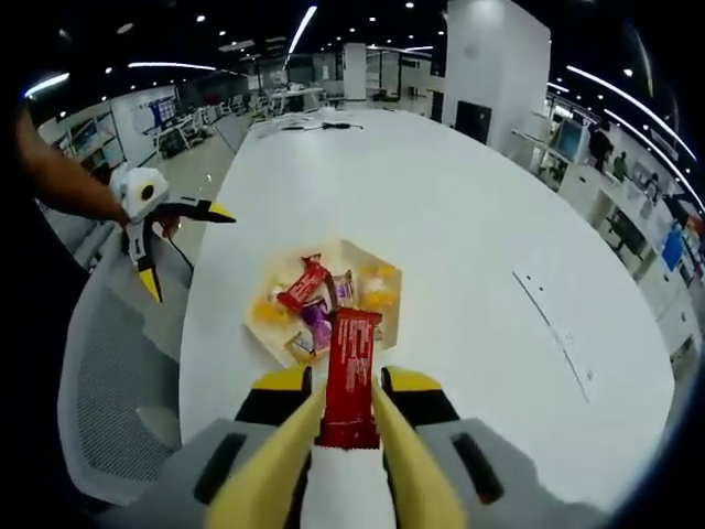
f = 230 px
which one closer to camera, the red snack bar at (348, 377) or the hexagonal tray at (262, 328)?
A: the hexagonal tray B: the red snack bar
B: the red snack bar
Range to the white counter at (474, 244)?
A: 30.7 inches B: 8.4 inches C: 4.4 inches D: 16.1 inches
D: 16.1 inches
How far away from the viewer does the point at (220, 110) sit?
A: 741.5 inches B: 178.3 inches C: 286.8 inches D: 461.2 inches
B: 178.3 inches
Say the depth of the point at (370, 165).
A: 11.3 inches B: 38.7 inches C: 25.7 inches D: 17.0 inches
C: 25.7 inches
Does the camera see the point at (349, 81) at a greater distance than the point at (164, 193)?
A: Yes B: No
A: Yes
